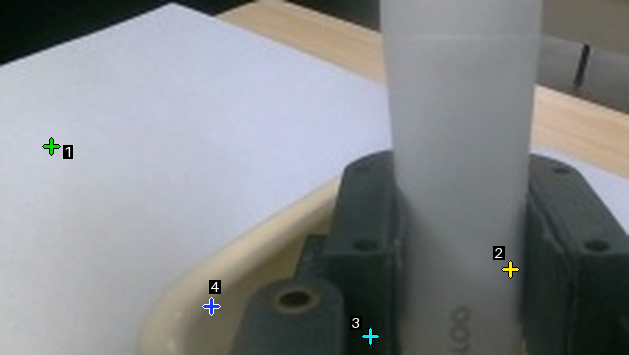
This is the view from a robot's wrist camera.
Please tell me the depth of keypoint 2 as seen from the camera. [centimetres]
About 9.0 cm.

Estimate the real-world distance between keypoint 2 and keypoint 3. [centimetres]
About 2.5 cm.

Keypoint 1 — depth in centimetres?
About 36.2 cm.

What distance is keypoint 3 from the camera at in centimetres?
About 7.9 cm.

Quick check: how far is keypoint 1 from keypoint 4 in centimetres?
About 27.8 cm.

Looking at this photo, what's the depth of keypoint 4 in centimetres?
About 11.7 cm.

